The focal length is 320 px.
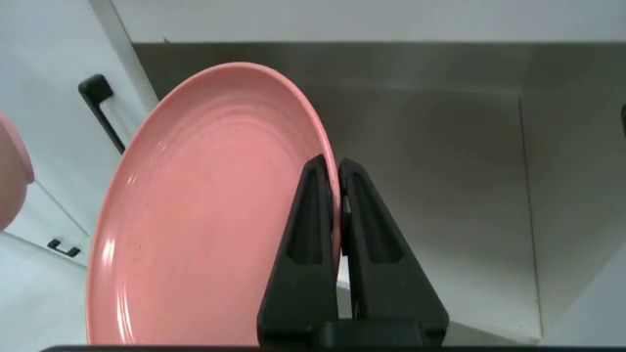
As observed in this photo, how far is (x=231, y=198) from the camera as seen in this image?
15.8 cm

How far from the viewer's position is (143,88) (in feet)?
0.912

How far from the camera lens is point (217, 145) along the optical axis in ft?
0.547

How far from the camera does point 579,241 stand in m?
0.280

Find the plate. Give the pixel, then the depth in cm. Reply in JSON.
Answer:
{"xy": [205, 215], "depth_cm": 16.4}

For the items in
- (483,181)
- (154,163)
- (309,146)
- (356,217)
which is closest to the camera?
(356,217)

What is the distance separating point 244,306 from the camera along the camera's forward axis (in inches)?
5.52

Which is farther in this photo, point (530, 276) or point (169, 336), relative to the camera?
point (530, 276)

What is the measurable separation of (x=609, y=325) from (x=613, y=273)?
1.44 inches

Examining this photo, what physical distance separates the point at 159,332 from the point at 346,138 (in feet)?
1.577

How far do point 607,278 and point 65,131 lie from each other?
53.7cm

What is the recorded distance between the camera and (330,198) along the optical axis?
101 millimetres

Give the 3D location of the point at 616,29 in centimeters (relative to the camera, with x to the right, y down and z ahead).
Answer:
(13.1, -6.3, 13.6)

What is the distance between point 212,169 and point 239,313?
0.072 meters

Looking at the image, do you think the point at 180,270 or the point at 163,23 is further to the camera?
the point at 163,23

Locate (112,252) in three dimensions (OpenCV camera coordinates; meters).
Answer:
(-0.110, 0.042, 0.177)

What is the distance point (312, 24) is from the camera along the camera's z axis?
0.194 meters

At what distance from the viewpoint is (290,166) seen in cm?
14.0
